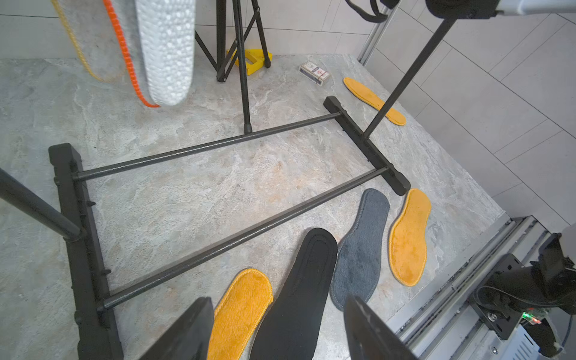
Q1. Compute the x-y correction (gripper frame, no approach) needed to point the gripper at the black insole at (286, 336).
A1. 0.9 cm to the right / 19.7 cm down

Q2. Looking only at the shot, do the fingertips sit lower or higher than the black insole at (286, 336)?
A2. higher

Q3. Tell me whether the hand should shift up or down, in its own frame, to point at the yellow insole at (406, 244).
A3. down

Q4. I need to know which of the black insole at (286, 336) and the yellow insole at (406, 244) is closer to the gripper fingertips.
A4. the black insole

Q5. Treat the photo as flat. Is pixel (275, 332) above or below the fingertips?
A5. below

